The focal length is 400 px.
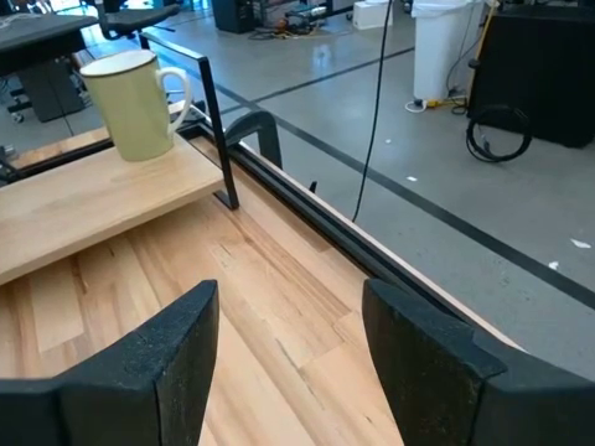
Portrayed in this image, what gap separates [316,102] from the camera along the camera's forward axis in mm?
2801

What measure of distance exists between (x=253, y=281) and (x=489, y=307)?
1.174 metres

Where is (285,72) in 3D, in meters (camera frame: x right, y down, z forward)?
(-0.106, -1.253, 3.358)

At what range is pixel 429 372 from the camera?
0.076m

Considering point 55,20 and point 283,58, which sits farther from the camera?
point 283,58

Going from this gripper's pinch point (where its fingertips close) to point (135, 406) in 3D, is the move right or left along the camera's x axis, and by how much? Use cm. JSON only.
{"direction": "left", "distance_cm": 2.0}

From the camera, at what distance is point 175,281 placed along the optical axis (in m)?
0.400

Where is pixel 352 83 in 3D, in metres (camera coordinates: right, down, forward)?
(0.398, -1.027, 3.021)

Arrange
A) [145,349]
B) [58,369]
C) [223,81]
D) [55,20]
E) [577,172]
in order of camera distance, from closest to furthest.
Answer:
[145,349]
[58,369]
[55,20]
[577,172]
[223,81]

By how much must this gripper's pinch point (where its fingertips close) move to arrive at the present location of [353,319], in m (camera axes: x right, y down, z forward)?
(0.048, 0.064, 0.243)

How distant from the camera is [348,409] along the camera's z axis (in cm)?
28.9

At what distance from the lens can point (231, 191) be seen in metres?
0.475

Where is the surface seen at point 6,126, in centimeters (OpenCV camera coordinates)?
(-221.7, -73.5, 284.5)

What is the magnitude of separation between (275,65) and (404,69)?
1089 mm

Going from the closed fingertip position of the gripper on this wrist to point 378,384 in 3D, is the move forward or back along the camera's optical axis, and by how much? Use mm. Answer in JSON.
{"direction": "forward", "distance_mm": 193}

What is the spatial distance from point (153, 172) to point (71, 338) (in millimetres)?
219

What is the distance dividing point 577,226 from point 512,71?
875 mm

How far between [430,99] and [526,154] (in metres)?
0.784

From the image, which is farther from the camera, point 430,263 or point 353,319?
point 430,263

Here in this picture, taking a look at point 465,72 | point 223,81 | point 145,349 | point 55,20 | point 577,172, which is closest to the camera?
point 145,349

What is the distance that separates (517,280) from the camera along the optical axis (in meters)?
1.433

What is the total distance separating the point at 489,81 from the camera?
215.3cm

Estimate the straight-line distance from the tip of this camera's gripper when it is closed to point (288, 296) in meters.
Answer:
0.271

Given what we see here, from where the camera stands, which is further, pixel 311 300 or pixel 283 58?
pixel 283 58

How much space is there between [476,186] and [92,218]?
1.797 meters

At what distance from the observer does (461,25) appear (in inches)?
95.53

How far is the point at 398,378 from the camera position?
8.8 centimetres
